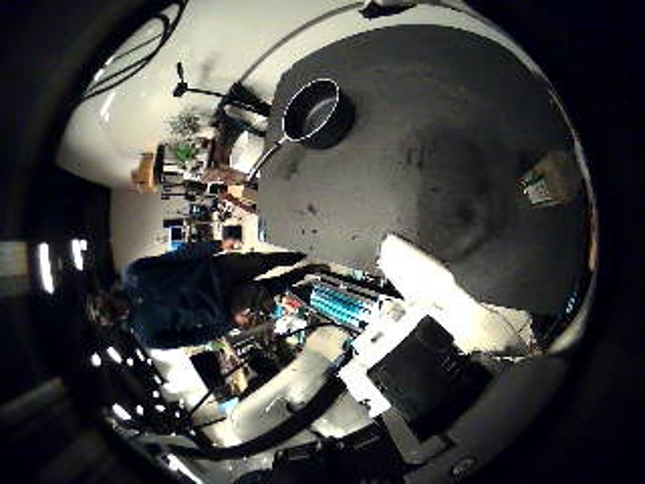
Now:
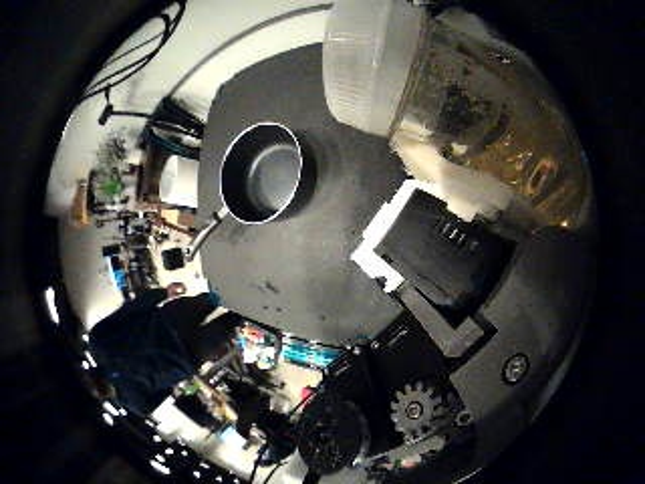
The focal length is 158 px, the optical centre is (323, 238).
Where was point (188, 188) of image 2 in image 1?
[255, 158]
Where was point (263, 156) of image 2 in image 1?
[317, 108]
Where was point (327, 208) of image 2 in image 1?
[363, 136]
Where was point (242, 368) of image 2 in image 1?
[272, 342]
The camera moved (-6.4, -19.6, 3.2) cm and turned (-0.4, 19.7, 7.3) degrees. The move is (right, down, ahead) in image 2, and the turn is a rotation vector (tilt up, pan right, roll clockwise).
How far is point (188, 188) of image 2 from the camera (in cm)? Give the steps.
In image 1: (255, 158)
Lens distortion: too large to triangulate
Depth ≈ 67.4 cm
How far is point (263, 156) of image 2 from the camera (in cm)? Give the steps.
In image 1: (317, 108)
Lens distortion: too large to triangulate
Depth ≈ 34.0 cm
